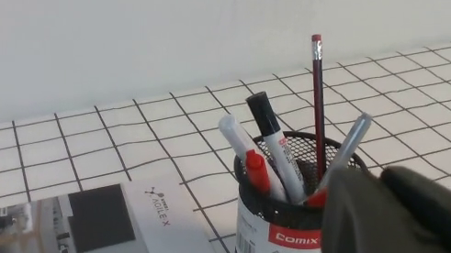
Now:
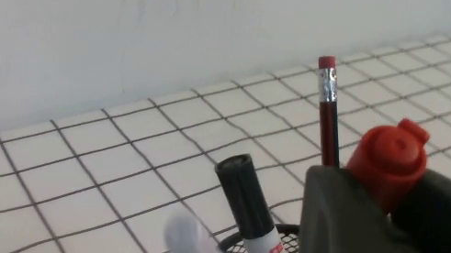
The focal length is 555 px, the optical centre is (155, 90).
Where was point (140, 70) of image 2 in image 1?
[232, 58]
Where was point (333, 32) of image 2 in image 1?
[395, 30]
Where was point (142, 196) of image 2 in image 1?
hidden
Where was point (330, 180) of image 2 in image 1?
on the gripper
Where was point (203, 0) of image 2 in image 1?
[280, 7]
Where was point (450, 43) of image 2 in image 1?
out of view
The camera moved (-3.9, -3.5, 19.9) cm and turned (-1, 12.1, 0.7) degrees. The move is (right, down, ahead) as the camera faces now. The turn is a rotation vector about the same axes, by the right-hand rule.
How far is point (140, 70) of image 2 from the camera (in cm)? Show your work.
Match in image 1: (232, 58)
Lens distortion: small
With the camera's turn undone = (232, 58) rotated by (1, -12.1, -0.7) degrees = (114, 48)
Disparity in x = 114 - 140 = -26 px
Pixels from centre = 114 - 155 = -41 px
Depth = (focal length × move right - pixels from centre × move ahead) / disparity = (555 × (-3.9) - (-41) × 19.9) / (-26) = (-2164.5 - (-815.9)) / (-26) = -1348.6 / (-26) = 51.9 cm
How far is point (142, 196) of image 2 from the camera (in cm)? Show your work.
Match in image 1: hidden, so can't triangulate
Depth by eye ≈ 39.9 cm
